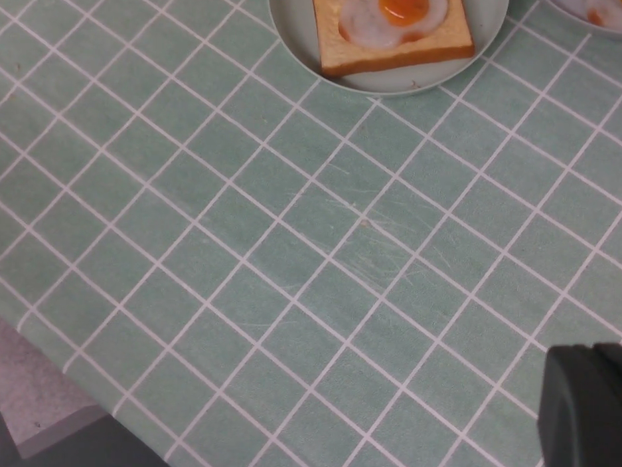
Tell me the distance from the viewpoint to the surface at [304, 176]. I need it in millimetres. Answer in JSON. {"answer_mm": 456}
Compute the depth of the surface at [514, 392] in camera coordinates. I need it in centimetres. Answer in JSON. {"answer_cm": 39.1}
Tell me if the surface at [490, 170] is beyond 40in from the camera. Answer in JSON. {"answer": false}
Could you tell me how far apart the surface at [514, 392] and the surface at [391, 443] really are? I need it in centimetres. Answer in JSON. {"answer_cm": 8.8}
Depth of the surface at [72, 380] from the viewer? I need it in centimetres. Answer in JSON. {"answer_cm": 43.2}
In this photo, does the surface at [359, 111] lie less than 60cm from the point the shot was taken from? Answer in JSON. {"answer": true}
